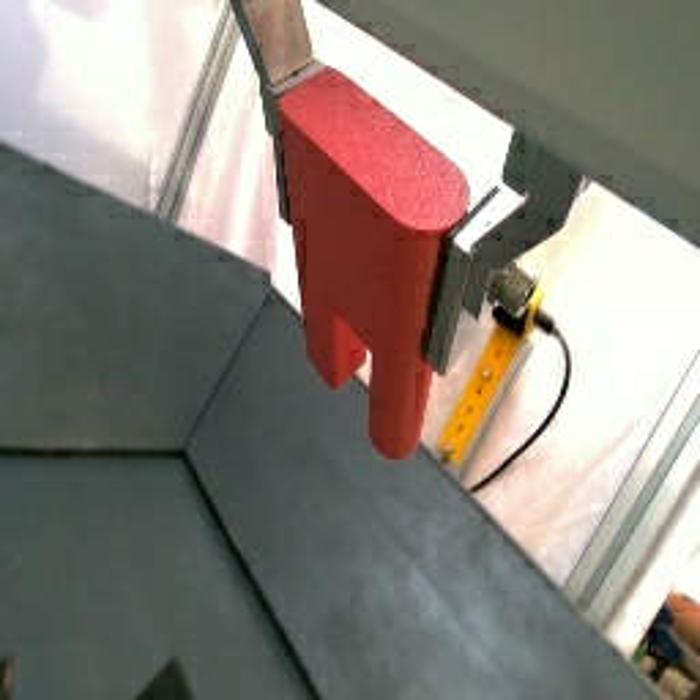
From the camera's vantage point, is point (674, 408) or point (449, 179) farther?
point (674, 408)

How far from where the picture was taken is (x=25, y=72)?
2.551 feet

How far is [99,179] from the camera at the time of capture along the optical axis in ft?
2.972

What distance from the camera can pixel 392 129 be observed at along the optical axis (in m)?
0.115

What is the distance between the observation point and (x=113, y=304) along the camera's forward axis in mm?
443

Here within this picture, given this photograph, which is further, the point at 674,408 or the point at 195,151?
the point at 195,151

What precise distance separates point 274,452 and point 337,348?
328 mm

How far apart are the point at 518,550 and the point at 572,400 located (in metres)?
0.159

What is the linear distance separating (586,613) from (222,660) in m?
0.337

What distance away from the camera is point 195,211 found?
98.2cm

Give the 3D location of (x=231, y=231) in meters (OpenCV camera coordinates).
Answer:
(-0.238, -0.197, 0.918)

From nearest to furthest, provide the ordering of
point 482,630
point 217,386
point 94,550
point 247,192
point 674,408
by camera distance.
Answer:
point 94,550 < point 482,630 < point 674,408 < point 217,386 < point 247,192

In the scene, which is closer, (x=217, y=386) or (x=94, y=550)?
(x=94, y=550)

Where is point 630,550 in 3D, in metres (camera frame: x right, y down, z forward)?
(0.270, 0.139, 0.397)

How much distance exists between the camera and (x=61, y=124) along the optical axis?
0.833 meters

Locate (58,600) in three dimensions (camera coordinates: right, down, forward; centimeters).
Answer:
(-19.8, 13.0, 29.7)

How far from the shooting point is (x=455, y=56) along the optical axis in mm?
68

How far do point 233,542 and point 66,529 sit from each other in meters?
0.146

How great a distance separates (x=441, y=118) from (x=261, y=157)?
0.397 metres

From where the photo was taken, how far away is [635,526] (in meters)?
0.399

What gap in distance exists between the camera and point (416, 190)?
105 millimetres

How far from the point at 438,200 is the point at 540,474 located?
17.97 inches

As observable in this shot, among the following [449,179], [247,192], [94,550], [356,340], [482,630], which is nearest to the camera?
[449,179]
